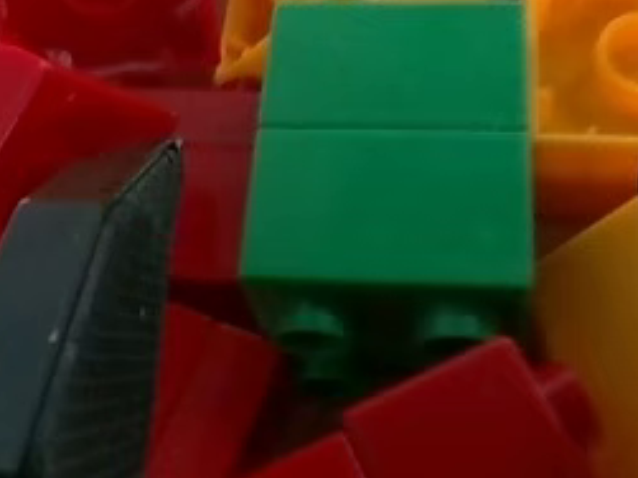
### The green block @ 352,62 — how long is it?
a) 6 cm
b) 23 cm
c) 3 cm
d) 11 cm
c)

